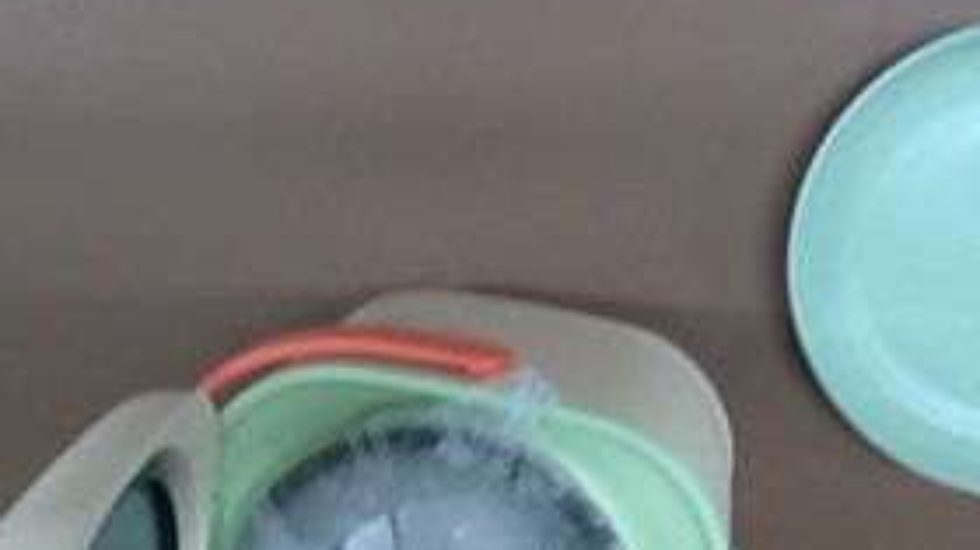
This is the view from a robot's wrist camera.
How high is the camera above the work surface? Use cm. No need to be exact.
Approximately 57 cm
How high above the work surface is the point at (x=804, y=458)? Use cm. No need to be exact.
Approximately 0 cm
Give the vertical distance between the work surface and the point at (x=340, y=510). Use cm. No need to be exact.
Approximately 18 cm
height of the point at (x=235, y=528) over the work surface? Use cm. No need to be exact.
Approximately 16 cm
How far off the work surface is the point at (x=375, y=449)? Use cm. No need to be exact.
Approximately 18 cm
